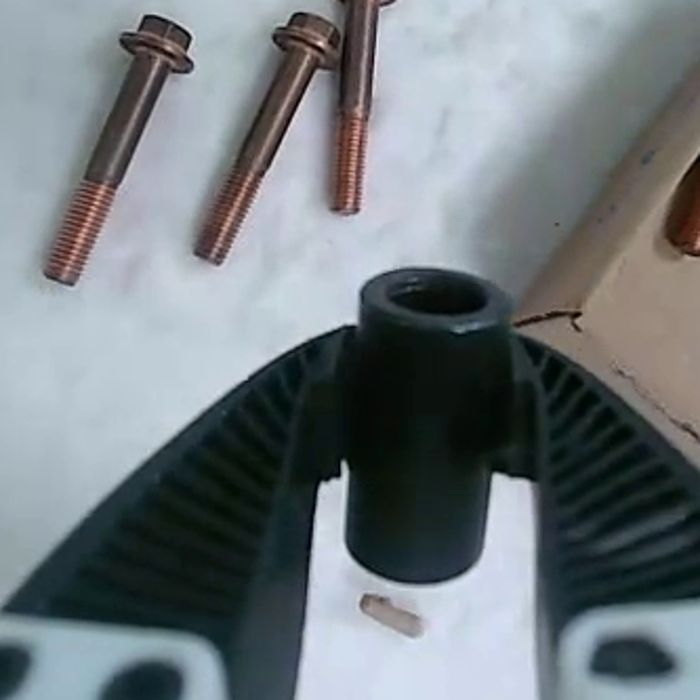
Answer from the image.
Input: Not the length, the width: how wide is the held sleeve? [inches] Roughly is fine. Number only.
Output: 1
